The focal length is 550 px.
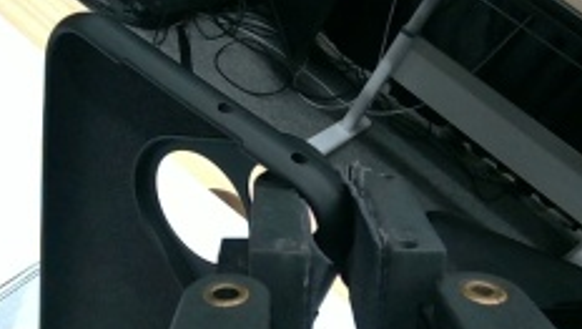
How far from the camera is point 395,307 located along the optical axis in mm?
77

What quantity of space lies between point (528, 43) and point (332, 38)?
62.5 centimetres

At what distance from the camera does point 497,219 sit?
1.769m

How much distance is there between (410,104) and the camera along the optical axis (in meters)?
1.851

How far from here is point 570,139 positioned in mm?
1691

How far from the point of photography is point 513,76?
1663 mm

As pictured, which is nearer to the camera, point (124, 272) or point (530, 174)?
point (124, 272)

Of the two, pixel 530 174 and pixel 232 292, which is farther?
pixel 530 174

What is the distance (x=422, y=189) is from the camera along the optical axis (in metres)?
1.697

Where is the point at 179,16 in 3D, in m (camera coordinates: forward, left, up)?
(1.743, 0.356, 0.472)

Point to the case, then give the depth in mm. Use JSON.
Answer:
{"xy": [111, 189], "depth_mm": 120}

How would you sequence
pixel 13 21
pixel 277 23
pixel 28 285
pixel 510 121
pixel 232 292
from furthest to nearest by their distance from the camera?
pixel 277 23 > pixel 510 121 > pixel 13 21 > pixel 28 285 > pixel 232 292

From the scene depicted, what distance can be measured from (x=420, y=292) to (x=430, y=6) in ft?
4.850

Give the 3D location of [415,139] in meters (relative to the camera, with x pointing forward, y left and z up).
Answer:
(1.906, -0.431, 0.086)

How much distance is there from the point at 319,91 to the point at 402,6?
38.6cm

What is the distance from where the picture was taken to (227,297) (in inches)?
2.75

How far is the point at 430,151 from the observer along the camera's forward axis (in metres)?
1.895

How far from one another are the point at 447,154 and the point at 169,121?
6.306 ft
